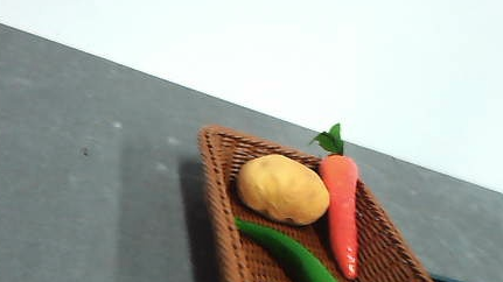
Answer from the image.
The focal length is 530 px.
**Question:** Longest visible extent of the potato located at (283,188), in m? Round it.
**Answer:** 0.09 meters

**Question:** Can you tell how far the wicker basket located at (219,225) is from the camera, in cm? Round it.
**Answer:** 38 centimeters

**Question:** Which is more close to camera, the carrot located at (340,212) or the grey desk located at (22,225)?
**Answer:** the grey desk

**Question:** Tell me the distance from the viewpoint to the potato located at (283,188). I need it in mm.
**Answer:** 486 millimeters

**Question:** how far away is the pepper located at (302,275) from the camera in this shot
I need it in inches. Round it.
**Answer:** 17 inches

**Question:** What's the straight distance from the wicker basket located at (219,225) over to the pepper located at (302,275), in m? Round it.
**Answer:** 0.09 meters

